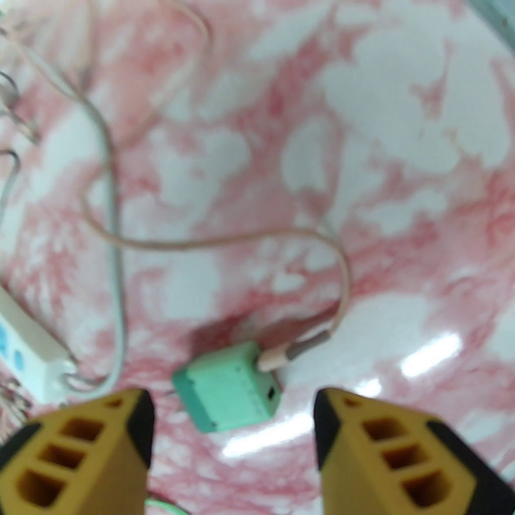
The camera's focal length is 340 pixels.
- If this photo were flipped left-to-right, would the white adapter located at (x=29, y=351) be to the left or right of the teal plug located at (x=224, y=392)?
- Right.
- If you covered the left half of this photo with your hand, would most of the white adapter still be visible?
- No.
